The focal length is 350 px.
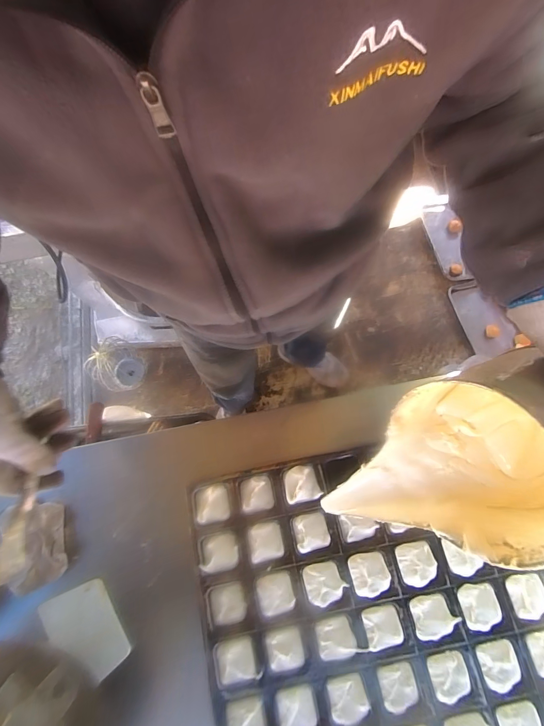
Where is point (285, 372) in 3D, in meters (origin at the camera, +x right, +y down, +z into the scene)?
(0.049, 0.033, 1.300)

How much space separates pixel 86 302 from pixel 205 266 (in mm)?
1334

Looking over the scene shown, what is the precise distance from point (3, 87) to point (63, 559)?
559 millimetres

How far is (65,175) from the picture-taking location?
0.193 m

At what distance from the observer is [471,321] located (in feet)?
4.219

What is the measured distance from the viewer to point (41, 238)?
0.825 ft

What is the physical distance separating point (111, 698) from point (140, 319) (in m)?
0.918

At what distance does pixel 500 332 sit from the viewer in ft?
4.100

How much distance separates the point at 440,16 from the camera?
16.0 cm

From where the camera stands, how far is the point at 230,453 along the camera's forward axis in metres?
0.726

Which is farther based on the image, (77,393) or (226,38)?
(77,393)

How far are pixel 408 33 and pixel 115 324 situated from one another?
126.6 cm

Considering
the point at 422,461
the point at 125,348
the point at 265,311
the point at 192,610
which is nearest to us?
the point at 265,311

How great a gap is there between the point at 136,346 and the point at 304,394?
0.631 meters

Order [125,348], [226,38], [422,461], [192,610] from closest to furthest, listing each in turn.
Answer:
[226,38] → [422,461] → [192,610] → [125,348]

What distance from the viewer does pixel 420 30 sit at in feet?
0.538

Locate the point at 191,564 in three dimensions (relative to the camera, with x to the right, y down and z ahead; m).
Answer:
(-0.123, 0.308, 0.540)

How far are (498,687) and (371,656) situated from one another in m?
0.155

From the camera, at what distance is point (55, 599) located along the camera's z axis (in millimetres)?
494

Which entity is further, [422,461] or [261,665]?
[261,665]

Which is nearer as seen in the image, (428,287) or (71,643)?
(71,643)

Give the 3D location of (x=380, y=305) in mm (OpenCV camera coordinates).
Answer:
(423, -225, 1378)

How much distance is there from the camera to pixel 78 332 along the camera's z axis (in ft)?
4.608
